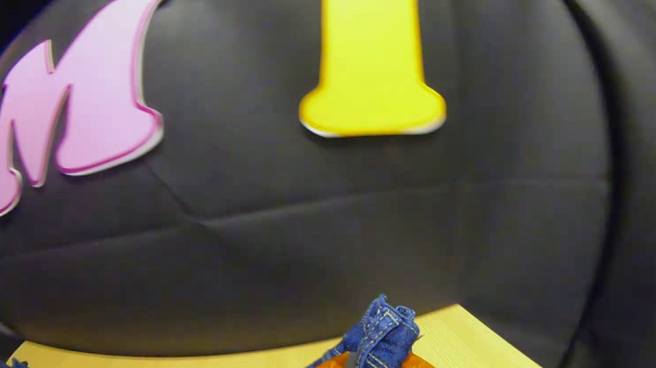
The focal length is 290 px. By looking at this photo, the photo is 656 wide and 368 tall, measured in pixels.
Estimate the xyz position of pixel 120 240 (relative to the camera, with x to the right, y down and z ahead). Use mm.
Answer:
(-311, 76, 333)

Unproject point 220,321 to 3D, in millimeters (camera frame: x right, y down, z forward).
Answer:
(-186, 245, 394)

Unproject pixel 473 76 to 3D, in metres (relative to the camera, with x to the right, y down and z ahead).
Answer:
(0.226, -0.211, 0.393)

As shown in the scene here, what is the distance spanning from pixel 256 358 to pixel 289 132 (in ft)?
1.460

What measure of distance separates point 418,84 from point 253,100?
228mm

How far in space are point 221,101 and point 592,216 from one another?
1.874ft

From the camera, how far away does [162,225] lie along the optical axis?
34.7 centimetres

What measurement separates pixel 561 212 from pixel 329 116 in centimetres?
37.5

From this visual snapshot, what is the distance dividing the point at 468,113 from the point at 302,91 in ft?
0.857

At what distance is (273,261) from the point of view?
39.5 centimetres

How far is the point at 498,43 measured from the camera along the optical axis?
14.08 inches

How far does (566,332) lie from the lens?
0.294m

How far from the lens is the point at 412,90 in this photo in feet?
1.234

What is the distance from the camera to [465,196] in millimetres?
438

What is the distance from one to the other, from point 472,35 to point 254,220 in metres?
0.482

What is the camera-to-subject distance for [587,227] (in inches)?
12.08

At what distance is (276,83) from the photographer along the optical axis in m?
0.347

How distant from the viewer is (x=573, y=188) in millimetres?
312
